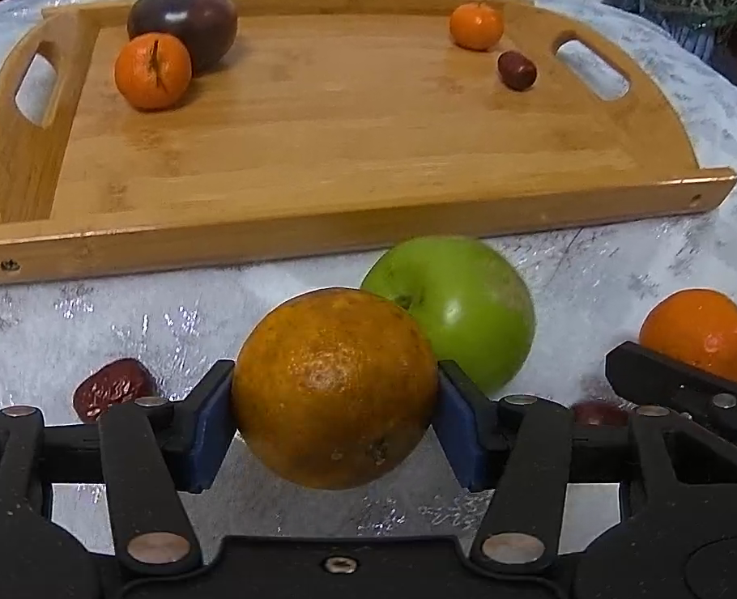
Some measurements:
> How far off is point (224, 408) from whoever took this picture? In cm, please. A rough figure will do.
Roughly 13 cm
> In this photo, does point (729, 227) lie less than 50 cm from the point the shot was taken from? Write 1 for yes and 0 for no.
1
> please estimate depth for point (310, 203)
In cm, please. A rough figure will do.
Roughly 22 cm
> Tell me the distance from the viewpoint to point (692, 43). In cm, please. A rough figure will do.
Roughly 69 cm
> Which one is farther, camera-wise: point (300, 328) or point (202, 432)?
Point (300, 328)
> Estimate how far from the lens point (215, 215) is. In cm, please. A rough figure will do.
Roughly 21 cm
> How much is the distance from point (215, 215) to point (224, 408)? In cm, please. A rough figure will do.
Roughly 10 cm
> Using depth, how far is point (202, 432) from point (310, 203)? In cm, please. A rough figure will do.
Roughly 13 cm
